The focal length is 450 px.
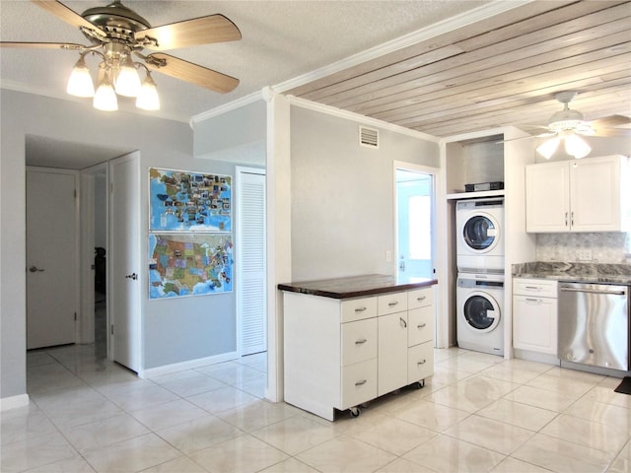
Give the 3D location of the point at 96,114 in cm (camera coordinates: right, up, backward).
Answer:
(-186, 103, -378)

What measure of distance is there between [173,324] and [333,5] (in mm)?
3180

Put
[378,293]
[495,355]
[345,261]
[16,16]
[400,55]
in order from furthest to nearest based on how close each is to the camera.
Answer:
[495,355], [345,261], [378,293], [400,55], [16,16]

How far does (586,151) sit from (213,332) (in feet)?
12.3

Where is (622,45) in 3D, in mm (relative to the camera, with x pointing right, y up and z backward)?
(1800, 1118, -2615)

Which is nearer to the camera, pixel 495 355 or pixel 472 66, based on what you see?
pixel 472 66

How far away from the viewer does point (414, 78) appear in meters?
3.12

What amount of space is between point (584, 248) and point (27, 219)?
609 cm

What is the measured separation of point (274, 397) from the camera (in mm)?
3422

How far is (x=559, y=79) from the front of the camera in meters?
3.16

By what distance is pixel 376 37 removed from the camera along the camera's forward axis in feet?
8.50

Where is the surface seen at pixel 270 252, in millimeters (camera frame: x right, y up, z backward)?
(-347, -126, -3449)

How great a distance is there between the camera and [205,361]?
14.6 ft

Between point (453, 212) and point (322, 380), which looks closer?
point (322, 380)

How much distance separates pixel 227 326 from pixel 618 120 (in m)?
3.87

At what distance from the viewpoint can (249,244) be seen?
187 inches

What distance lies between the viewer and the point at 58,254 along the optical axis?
5.31 metres

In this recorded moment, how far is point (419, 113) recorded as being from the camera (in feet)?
13.3

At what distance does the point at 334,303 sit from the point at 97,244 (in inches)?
278

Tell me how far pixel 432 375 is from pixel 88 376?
122 inches

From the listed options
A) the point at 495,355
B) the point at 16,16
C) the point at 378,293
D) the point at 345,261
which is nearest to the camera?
the point at 16,16

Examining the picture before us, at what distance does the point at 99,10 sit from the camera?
73.6 inches

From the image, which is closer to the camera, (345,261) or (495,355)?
(345,261)
